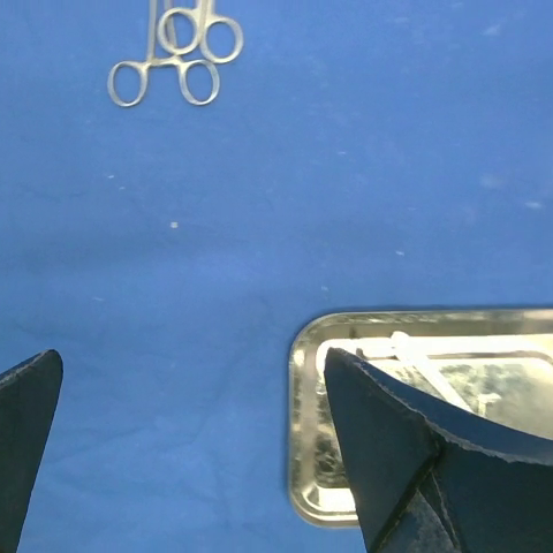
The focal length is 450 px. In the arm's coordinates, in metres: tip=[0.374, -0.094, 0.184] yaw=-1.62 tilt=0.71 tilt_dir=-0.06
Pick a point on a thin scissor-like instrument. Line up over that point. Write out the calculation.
Thin scissor-like instrument: pixel (173, 60)
Where the gripper would land: (199, 285)
Offset right in the picture: about -0.018 m
Offset up in the picture: about 0.148 m
Picture right, in the arm's axes = (cos(yaw), sin(yaw)) = (cos(-1.62), sin(-1.62)) = (-0.049, -0.999)
Picture up, in the arm's axes = (-sin(yaw), cos(yaw)) = (0.999, -0.049)
Move = offset right * picture right + offset up * picture up = -0.018 * (-0.049, -0.999) + 0.148 * (0.999, -0.049) = (0.149, 0.011) m
Goal = tip + move = (0.374, -0.094) + (0.149, 0.011) = (0.523, -0.083) m
Length of the move = sqrt(0.149^2 + 0.011^2) = 0.149 m
Already lined up (within 0.02 m)? 0.149 >= 0.02, so no
